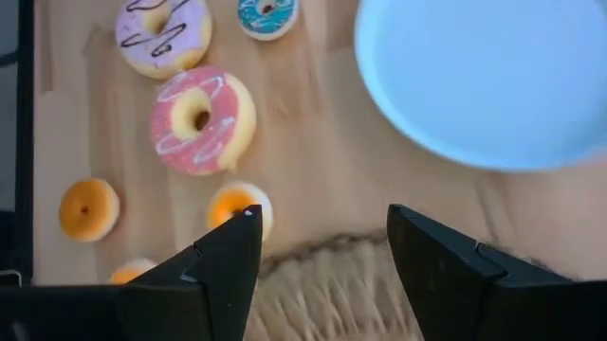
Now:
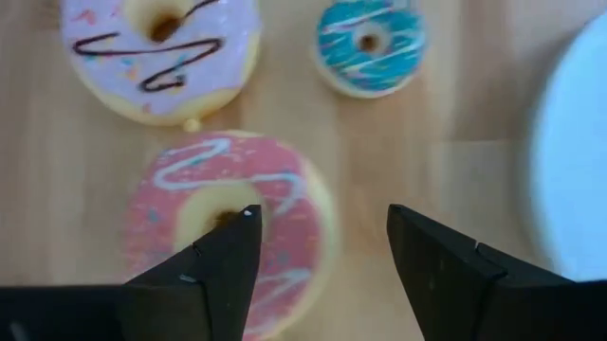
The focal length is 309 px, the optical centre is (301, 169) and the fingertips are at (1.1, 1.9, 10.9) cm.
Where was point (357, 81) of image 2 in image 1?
[258, 29]
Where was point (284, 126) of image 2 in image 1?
[231, 65]
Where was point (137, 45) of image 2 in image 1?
[149, 36]
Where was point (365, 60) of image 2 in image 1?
[261, 17]
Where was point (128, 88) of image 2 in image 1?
[146, 56]
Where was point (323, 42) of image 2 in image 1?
[240, 12]
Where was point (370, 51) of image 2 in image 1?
[266, 12]
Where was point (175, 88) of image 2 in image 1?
[167, 52]
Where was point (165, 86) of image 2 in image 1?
[162, 52]
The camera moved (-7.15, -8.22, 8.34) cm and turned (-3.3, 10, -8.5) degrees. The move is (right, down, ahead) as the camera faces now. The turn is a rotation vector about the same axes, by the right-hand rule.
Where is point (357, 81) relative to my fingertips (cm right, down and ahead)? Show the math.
Same point in image 1: (258, 29)
Lens distortion: small
Without the rotation = (258, 29) rotated by (3.3, -10, 8.5) degrees = (224, -8)
Shift in x = 224 - 357 = -133 px
Pixels from centre = 224 - 301 = -77 px
Depth = (focal length * move right - pixels from centre * move ahead) / shift = (309 * (-7.15) - (-77) * 8.34) / (-133) = (-2209.35 - (-642.18)) / (-133) = -1567.17 / (-133) = 11.8 cm
Right of the camera = (x - centre x) * depth / focal length = (357 - 301) * 11.8 / 309 = 2.1 cm
Down from the camera = (y - centre y) * depth / focal length = (81 - 169) * 11.8 / 309 = -3.4 cm
Offset = (right, down, depth) - fingertips = (2.1, -3.4, 11.8) - (1.1, 1.9, 10.9) = (1.0, -5.3, 0.9) cm
Would closing now pinch that exact spot? no
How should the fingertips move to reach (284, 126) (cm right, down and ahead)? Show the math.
Same point in image 1: (231, 65)
Lens distortion: small
Without the rotation = (231, 65) rotated by (3.3, -10, 8.5) degrees = (188, 24)
Shift in y = 24 - 126 = -102 px
Pixels from centre = 24 - 169 = -145 px
Depth = (focal length * move down - pixels from centre * move ahead) / shift = (309 * (-8.22) - (-145) * 8.34) / (-102) = (-2539.98 - (-1209.3)) / (-102) = -1330.68 / (-102) = 13.0 cm
Right of the camera = (x - centre x) * depth / focal length = (284 - 301) * 13.0 / 309 = -0.7 cm
Down from the camera = (y - centre y) * depth / focal length = (126 - 169) * 13.0 / 309 = -1.8 cm
Offset = (right, down, depth) - fingertips = (-0.7, -1.8, 13.0) - (1.1, 1.9, 10.9) = (-1.8, -3.7, 2.1) cm
Would closing now pinch that exact spot? no
